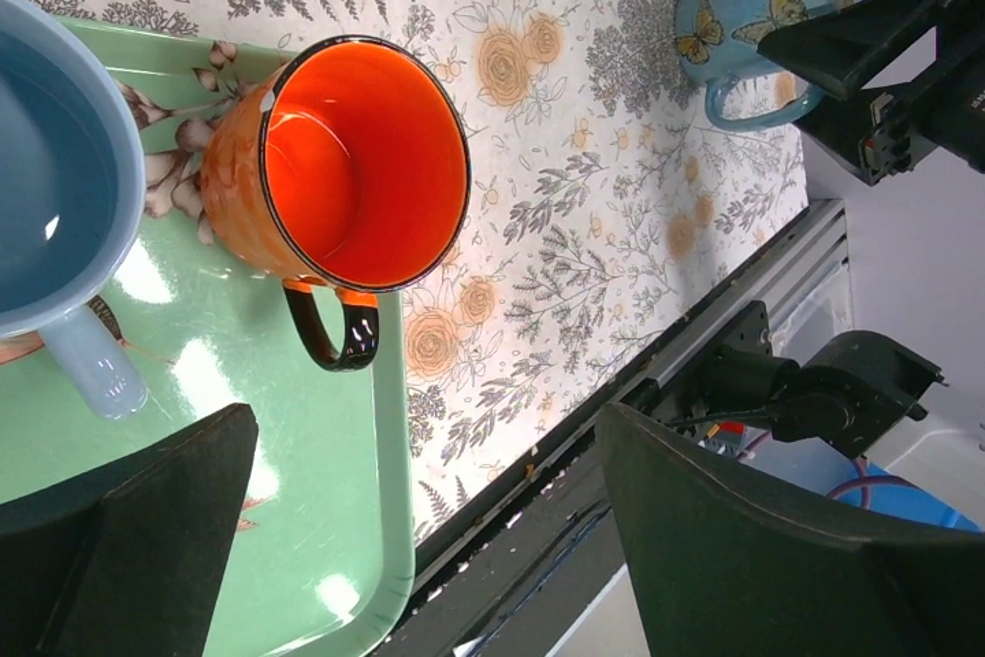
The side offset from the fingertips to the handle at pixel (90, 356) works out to 100 mm to the left.
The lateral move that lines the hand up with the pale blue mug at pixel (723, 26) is 212 mm to the right.
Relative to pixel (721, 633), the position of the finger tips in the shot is higher.
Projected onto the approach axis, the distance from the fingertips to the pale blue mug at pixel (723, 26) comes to 369 mm.
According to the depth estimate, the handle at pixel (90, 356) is 171 mm from the camera.
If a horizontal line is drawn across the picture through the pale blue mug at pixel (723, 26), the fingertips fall below it.
